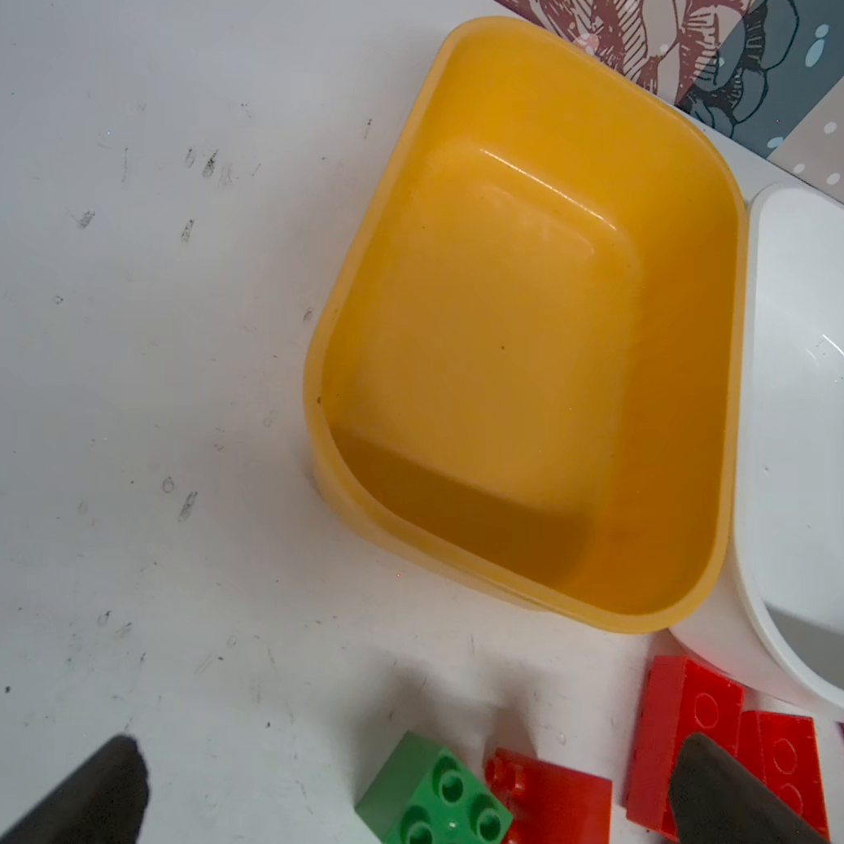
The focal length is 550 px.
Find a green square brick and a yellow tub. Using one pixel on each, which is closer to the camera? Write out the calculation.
Green square brick: pixel (432, 812), depth ≈ 16.9 cm
Yellow tub: pixel (524, 358), depth ≈ 27.7 cm
Comparison: 16.9 < 27.7
Closer to the camera: green square brick
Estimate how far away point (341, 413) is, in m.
0.24
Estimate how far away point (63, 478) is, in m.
0.20
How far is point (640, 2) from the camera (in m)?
0.38
